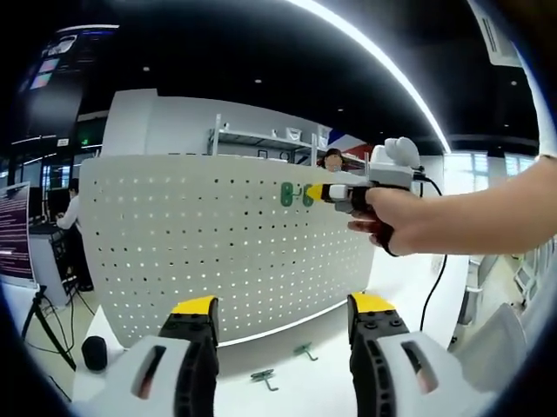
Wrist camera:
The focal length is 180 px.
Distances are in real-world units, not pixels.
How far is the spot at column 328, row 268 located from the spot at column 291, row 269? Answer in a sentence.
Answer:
The Euclidean distance from the spot at column 328, row 268 to the spot at column 291, row 269 measures 11.4 centimeters.
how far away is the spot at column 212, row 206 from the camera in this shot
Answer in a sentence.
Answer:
The camera sees the spot at column 212, row 206 at a depth of 27.2 centimeters.
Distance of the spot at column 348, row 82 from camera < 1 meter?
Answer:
no
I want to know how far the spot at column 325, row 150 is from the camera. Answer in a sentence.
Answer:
In camera coordinates, the spot at column 325, row 150 has a depth of 290.3 centimeters.
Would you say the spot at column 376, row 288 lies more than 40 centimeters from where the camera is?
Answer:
yes
